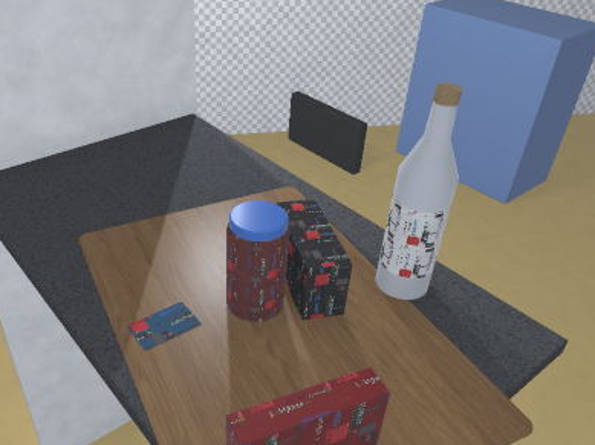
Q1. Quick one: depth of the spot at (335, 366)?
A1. 72 cm

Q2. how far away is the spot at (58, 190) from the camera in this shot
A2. 101 cm

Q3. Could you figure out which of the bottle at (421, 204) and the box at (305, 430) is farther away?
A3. the bottle

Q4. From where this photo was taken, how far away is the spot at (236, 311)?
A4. 77 cm

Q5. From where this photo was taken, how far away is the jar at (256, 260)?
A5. 71 cm

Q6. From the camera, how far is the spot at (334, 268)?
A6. 74 cm

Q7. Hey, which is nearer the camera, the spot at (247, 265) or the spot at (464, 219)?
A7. the spot at (247, 265)

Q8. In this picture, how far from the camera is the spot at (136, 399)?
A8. 65 cm

